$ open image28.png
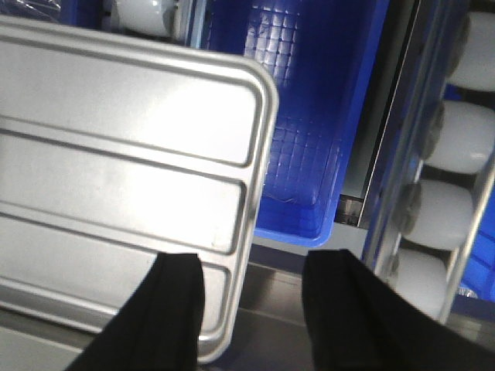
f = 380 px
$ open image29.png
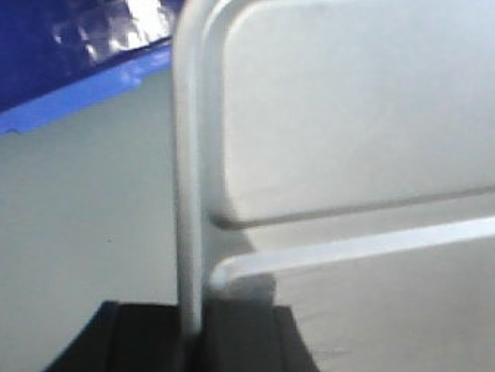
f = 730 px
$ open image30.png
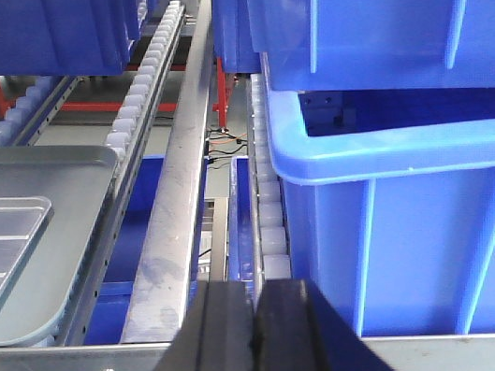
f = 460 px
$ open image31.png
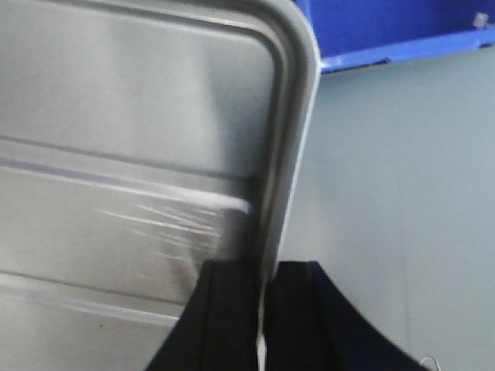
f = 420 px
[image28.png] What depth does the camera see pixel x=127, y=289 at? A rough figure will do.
Approximately 18 cm.

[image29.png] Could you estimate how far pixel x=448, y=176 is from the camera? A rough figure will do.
Approximately 15 cm.

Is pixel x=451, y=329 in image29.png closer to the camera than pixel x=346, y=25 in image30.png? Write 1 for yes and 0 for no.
1

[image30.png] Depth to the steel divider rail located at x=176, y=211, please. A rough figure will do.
Approximately 39 cm.

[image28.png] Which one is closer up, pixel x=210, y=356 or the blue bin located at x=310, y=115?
Pixel x=210, y=356.

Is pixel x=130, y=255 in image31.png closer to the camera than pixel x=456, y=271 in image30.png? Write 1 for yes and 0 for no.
1

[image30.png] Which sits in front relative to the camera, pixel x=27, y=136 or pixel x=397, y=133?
Pixel x=397, y=133.

